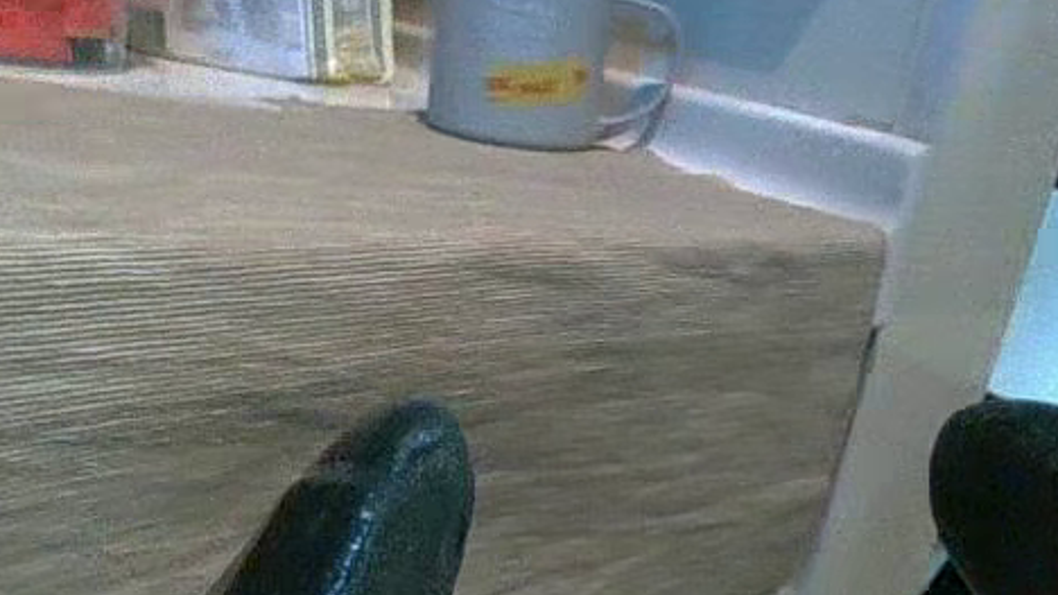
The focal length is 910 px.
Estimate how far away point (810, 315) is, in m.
0.329
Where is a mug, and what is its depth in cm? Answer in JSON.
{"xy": [521, 10], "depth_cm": 37.8}
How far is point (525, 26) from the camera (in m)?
0.380
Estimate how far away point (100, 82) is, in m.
0.407
